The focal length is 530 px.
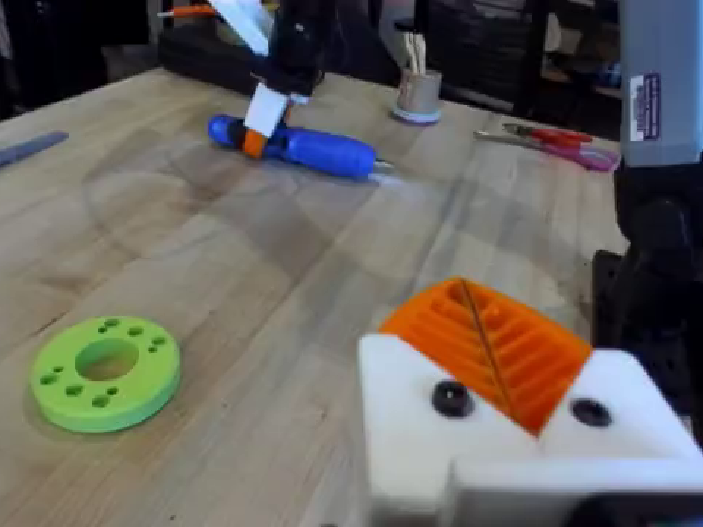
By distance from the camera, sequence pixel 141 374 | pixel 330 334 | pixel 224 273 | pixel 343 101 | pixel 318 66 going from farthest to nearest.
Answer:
1. pixel 343 101
2. pixel 318 66
3. pixel 224 273
4. pixel 330 334
5. pixel 141 374

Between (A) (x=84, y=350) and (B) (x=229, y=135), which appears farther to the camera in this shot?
(B) (x=229, y=135)

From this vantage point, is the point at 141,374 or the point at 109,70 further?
the point at 109,70

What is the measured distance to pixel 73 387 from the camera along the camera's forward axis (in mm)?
317

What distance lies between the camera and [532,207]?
0.641m

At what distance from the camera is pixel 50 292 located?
16.04 inches

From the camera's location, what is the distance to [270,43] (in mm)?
550

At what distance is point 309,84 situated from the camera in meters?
0.561

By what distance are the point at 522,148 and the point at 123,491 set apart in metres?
0.696

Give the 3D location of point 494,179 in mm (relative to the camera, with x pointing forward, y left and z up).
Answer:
(693, -183, 108)

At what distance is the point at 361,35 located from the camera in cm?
175.1

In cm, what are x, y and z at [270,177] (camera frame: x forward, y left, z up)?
(61.1, 9.4, 9.8)

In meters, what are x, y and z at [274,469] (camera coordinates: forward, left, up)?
(0.312, 0.045, -0.121)

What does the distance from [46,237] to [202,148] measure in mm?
240

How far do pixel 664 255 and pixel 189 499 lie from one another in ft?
1.226

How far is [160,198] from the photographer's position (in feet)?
1.777

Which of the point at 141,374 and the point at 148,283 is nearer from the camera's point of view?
the point at 141,374

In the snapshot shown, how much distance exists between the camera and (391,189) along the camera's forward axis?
2.071ft

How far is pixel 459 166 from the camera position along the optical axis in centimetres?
70.9

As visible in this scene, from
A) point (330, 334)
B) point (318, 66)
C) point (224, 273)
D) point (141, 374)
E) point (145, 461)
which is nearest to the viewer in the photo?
point (145, 461)

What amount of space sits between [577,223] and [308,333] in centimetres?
37.8

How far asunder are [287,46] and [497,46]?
1278 millimetres

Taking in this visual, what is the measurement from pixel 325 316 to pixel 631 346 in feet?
0.796
